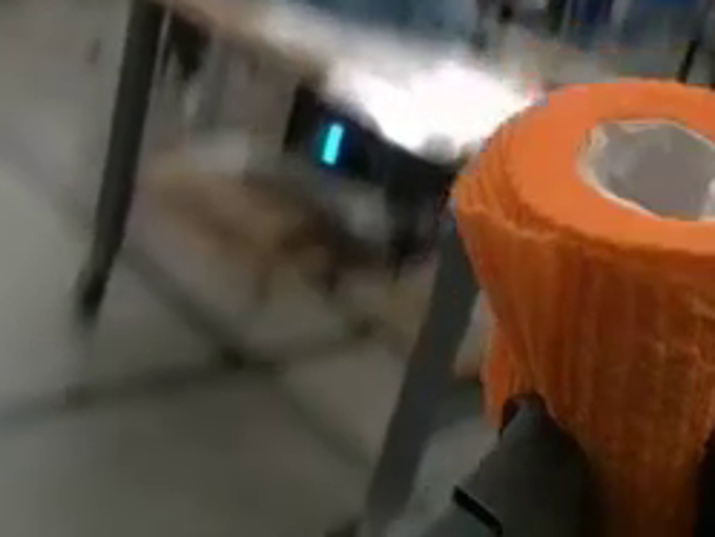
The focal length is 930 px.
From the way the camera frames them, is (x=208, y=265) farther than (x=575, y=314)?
Yes

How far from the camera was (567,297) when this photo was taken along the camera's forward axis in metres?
0.081

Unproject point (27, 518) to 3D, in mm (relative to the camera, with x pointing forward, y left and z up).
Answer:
(2011, 635, -495)

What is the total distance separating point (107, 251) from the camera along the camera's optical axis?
9.032ft

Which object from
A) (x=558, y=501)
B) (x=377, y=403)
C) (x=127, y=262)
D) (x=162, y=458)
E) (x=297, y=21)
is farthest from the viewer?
(x=127, y=262)

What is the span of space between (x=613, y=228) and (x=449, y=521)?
0.094 ft

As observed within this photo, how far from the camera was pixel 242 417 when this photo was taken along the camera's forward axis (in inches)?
96.23

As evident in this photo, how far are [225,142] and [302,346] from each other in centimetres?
62.3

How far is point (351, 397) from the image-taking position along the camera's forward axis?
8.608 ft

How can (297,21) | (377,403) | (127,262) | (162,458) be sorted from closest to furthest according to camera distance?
1. (297,21)
2. (162,458)
3. (377,403)
4. (127,262)

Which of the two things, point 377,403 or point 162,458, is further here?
point 377,403

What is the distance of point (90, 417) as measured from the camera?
7.635ft

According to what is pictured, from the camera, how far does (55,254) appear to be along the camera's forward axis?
116.46 inches

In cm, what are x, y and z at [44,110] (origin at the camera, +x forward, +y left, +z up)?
(391.4, 117.6, 61.2)

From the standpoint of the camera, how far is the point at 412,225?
239.6 cm

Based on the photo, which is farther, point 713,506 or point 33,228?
point 33,228

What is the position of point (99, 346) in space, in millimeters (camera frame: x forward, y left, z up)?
(2600, 649, -201)

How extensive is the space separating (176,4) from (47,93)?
7.711 ft

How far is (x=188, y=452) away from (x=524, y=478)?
2286 millimetres

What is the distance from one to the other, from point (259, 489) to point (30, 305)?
2.911 ft

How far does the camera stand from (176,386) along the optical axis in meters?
2.513

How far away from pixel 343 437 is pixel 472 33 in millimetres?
1072

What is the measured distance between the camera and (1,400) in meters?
2.316
